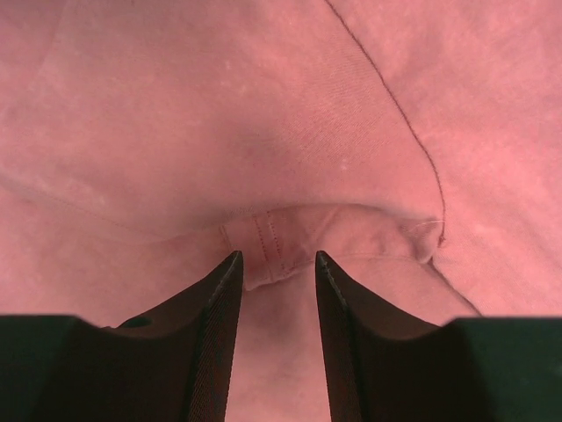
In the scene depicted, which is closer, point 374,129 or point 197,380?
point 197,380

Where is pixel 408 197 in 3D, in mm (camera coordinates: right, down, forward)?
(60, -8, 161)

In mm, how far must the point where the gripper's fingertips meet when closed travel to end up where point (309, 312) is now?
42

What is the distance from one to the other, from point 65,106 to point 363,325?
167mm

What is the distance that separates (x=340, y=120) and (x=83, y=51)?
0.401ft

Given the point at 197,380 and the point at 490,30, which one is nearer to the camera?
the point at 197,380

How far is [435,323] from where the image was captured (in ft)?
0.564

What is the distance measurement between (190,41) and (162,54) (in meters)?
0.014

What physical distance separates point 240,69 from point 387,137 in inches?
2.91

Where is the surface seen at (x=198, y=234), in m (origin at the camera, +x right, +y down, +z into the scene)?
(-0.040, 0.010, 0.169)

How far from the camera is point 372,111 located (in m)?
0.156

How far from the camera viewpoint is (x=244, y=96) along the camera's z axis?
0.157 metres

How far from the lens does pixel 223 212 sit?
165mm

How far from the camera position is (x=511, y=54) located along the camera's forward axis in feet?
0.489

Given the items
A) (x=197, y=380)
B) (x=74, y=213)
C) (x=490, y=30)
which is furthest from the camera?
(x=74, y=213)

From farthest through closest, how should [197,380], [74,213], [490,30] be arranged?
[74,213], [490,30], [197,380]

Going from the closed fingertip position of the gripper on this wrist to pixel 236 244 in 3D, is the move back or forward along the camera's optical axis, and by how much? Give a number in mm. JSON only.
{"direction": "forward", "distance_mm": 19}

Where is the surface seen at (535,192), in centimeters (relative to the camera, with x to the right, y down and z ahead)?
(11.8, -1.1, 15.9)

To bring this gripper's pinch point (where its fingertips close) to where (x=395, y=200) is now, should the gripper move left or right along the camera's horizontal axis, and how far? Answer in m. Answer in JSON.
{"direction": "right", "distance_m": 0.055}

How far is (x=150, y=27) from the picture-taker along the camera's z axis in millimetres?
154

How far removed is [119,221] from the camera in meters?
0.168

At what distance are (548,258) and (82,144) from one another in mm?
230

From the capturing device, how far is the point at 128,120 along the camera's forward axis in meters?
0.162

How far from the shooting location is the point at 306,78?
0.508 feet

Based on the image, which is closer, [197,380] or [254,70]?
[197,380]

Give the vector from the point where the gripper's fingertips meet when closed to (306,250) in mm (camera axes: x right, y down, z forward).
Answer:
(13, -2, 19)

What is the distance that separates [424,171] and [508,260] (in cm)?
6.0
